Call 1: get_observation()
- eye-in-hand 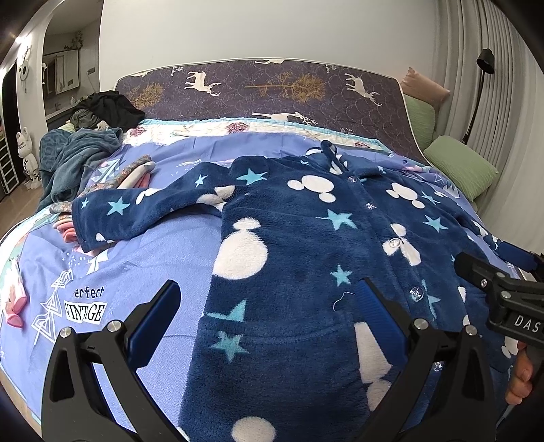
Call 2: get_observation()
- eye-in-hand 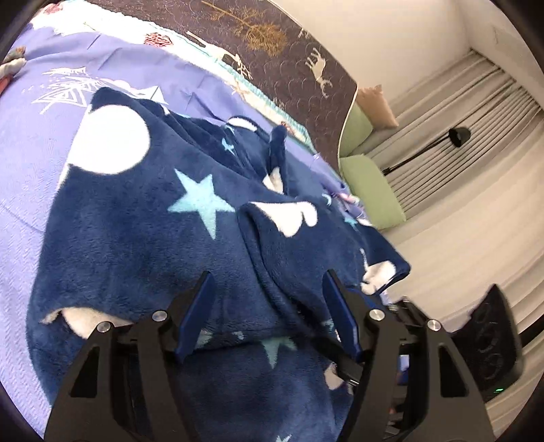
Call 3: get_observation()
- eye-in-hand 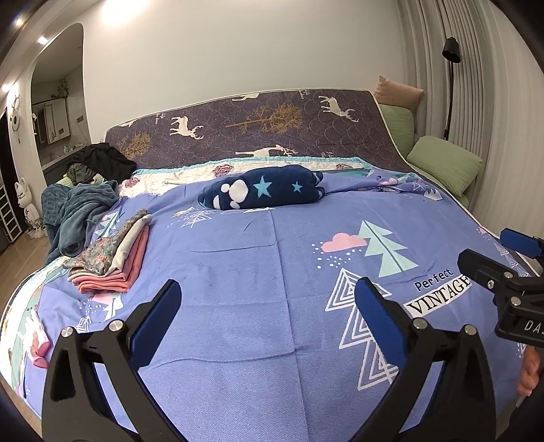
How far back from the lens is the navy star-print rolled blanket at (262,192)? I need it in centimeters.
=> About 56.5 cm
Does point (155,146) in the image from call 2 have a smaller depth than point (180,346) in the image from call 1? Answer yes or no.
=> Yes
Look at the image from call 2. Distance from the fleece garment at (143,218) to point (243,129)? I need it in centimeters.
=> About 23.0 cm
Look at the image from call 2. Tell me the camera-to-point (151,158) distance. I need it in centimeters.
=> About 11.8 cm
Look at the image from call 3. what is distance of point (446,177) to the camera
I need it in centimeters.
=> About 84.3 cm
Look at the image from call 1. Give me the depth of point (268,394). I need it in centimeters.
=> About 11.0 cm
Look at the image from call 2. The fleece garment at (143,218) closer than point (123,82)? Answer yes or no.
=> Yes
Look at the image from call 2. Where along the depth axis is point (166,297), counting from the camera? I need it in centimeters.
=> About 9.2 cm
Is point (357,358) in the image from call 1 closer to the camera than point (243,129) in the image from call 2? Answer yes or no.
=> Yes
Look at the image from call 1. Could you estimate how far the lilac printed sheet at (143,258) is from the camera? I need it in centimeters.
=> About 24.1 cm
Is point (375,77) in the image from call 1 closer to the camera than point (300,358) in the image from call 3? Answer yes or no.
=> No
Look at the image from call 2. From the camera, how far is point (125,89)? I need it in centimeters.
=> About 27.4 cm
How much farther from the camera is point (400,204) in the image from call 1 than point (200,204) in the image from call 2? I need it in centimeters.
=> 20.8 cm
